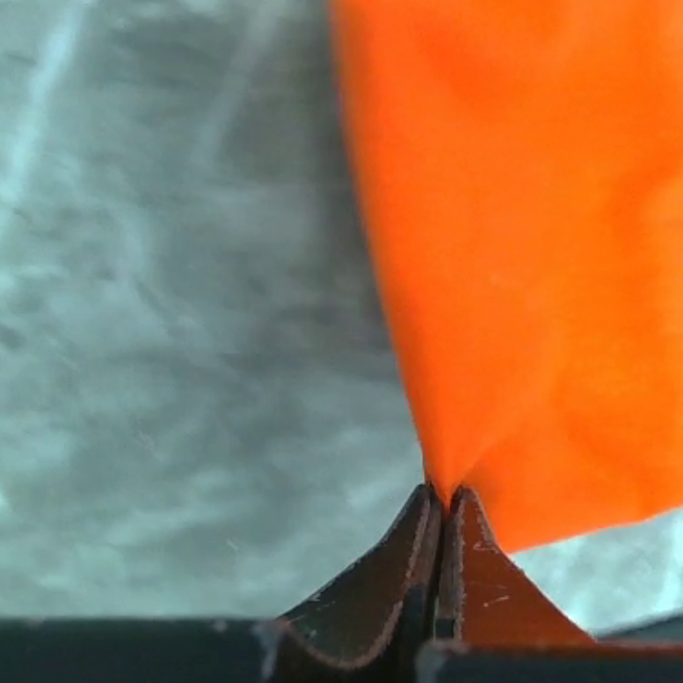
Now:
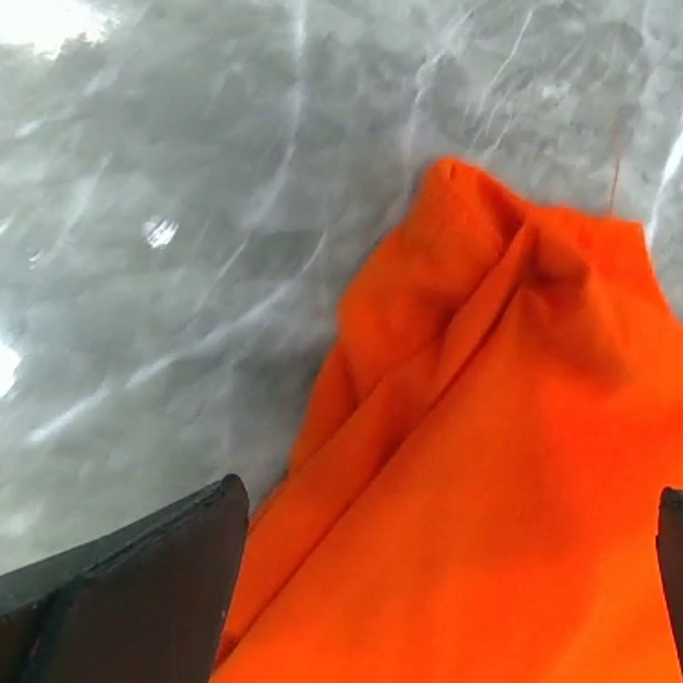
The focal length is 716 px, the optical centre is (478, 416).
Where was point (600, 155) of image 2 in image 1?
out of view
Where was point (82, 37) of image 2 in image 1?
out of view
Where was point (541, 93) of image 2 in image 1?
out of view
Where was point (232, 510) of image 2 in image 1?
on the gripper
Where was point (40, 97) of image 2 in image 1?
out of view
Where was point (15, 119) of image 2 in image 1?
out of view
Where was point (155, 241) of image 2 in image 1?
out of view
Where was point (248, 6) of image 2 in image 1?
out of view
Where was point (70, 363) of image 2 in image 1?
out of view
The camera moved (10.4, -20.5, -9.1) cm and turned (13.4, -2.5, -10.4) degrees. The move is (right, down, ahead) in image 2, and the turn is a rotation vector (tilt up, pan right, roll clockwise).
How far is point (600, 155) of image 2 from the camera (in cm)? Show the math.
Match in image 1: out of view, so can't triangulate
Depth by eye ≈ 22.5 cm
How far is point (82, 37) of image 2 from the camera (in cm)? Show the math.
Match in image 1: out of view, so can't triangulate
Depth by eye ≈ 16.2 cm
